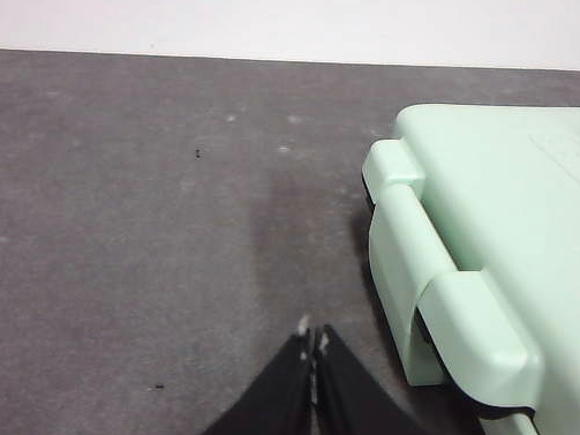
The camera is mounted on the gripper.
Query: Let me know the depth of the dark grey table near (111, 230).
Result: 14.0 in
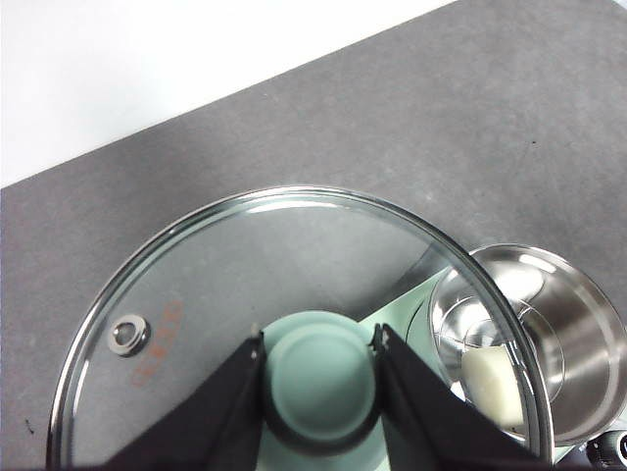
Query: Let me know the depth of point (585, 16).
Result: 29.9 in
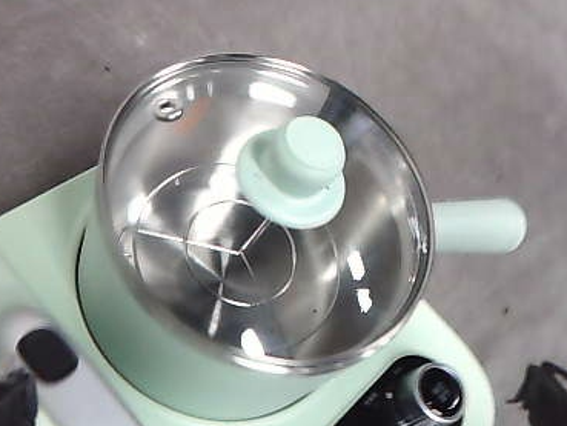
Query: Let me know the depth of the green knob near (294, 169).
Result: 10.9 in
